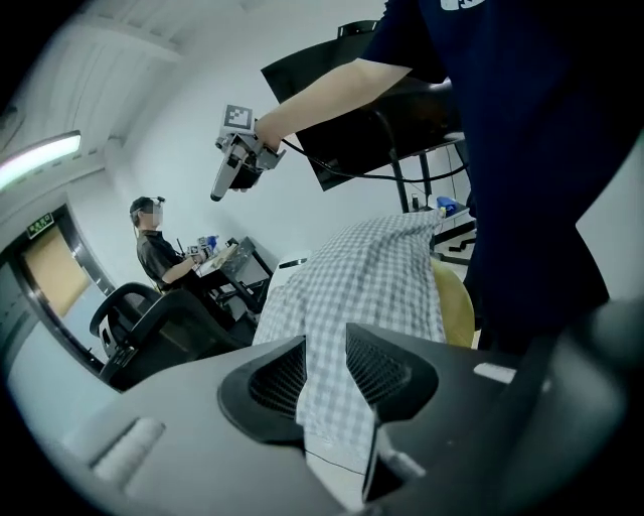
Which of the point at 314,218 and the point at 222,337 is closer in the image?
the point at 222,337

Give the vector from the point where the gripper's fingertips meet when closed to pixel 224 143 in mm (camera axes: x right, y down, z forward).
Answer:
(-210, -276, 126)

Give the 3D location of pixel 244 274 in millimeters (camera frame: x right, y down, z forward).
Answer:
(-940, 248, 1642)

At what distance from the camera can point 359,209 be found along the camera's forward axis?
49.53 inches

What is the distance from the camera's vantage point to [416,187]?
1.06m

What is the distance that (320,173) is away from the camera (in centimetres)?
71.5

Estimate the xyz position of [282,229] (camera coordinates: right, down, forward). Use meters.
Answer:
(-0.393, -0.224, 1.369)

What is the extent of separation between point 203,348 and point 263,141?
699 mm

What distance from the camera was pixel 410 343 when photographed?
2.44 inches

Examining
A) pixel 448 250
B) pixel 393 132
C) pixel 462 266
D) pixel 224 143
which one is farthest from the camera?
pixel 448 250

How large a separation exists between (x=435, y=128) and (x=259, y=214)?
1.42 meters

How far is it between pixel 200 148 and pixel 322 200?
1184 mm

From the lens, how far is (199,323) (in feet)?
1.25

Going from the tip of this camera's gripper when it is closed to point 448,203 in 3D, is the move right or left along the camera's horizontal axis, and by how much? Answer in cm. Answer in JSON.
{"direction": "right", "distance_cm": 75.5}

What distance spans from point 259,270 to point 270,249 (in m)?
0.31

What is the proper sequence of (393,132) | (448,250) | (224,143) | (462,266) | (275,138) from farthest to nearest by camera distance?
(448,250)
(462,266)
(393,132)
(275,138)
(224,143)

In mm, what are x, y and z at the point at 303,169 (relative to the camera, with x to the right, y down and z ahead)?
(-165, -650, 1089)

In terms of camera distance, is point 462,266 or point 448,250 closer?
point 462,266

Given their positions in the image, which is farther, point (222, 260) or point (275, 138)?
point (222, 260)

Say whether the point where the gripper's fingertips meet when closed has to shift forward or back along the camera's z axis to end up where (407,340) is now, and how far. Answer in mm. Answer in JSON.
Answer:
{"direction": "back", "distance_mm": 45}

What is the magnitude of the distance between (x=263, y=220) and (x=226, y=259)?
47.3 cm

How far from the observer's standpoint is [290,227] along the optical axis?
1.36 meters

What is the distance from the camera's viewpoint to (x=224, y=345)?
1.572ft

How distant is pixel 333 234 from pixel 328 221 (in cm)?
13.8

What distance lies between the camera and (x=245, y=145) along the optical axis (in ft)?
0.79

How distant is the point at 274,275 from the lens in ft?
4.30

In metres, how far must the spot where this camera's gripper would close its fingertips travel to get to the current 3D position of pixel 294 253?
1.34
